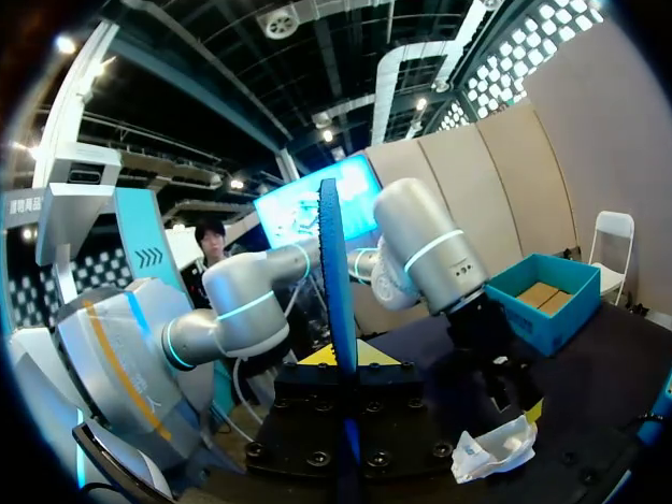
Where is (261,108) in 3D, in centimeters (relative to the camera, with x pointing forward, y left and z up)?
(389.9, 160.6, 303.5)

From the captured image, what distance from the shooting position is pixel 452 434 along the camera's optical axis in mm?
342

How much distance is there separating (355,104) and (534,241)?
466.7cm

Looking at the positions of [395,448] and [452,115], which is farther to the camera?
[452,115]

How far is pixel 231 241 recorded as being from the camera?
2471mm

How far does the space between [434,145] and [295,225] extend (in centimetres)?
164.3

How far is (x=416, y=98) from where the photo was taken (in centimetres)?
459.3

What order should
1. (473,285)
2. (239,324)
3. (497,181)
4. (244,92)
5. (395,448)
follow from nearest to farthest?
(395,448), (473,285), (239,324), (497,181), (244,92)

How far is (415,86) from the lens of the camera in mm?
4491

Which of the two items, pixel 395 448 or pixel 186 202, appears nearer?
pixel 395 448

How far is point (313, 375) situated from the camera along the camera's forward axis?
77 mm

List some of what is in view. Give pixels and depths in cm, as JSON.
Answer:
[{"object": "insole", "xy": [337, 285], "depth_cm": 7.8}]

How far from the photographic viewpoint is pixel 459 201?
2.075m

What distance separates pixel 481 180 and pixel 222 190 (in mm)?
6054

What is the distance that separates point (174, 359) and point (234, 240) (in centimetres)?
229.0

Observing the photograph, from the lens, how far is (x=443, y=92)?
439.4 cm

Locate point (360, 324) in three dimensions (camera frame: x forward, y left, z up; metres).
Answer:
(2.199, -0.245, -0.728)

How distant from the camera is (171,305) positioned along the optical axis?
1.434ft
